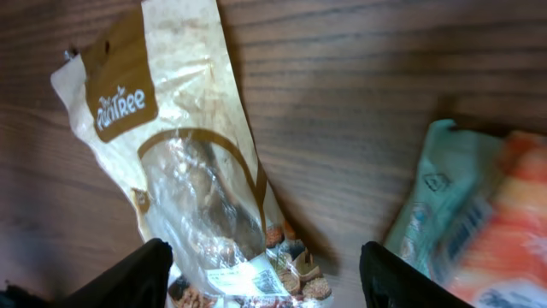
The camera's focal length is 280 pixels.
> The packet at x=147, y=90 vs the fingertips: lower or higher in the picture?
In the picture, the packet at x=147, y=90 appears higher than the fingertips.
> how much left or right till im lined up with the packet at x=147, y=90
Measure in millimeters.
Estimate: 71 mm left.
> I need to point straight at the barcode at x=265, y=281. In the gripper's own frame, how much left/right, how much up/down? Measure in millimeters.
Move 4 mm left and 76 mm down.
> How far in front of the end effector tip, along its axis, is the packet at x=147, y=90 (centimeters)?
Approx. 8.5 cm.
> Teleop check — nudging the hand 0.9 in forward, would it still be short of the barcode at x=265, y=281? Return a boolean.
true
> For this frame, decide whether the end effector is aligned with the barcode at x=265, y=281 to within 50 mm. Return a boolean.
false
